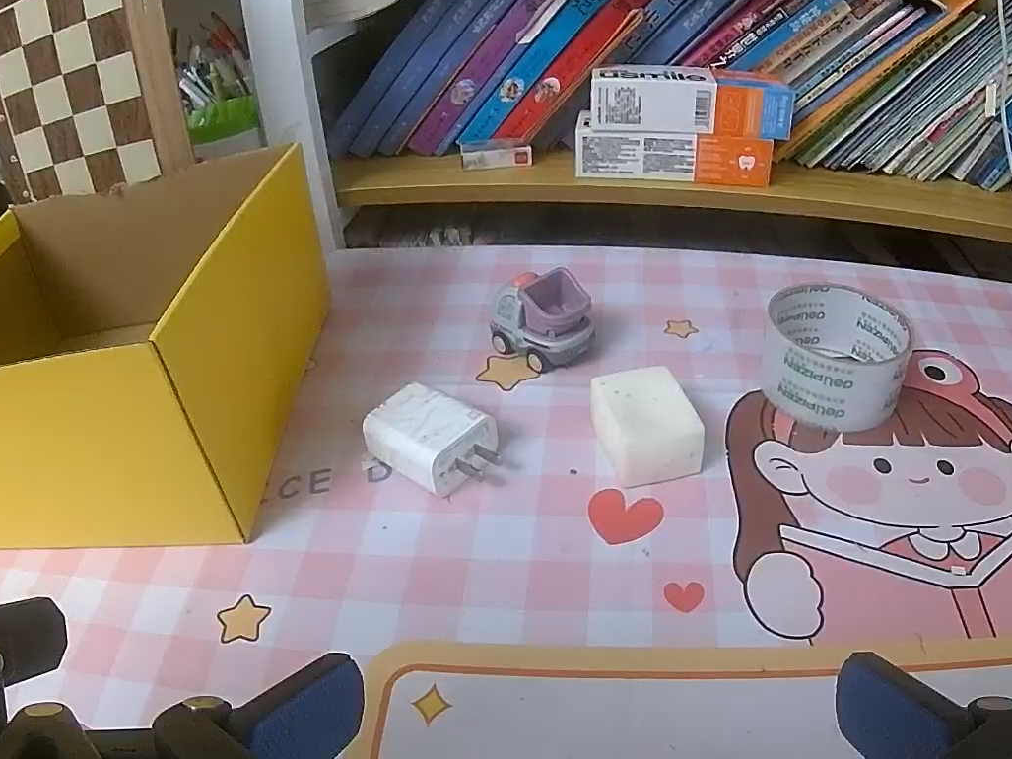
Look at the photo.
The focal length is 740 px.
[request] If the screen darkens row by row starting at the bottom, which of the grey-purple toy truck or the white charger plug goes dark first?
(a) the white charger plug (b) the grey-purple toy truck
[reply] a
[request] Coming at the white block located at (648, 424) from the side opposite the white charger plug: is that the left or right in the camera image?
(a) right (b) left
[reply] a
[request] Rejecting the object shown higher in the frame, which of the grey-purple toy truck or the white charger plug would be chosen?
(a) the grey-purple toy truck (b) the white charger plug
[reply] b
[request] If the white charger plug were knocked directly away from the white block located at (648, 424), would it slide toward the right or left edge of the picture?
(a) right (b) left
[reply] b
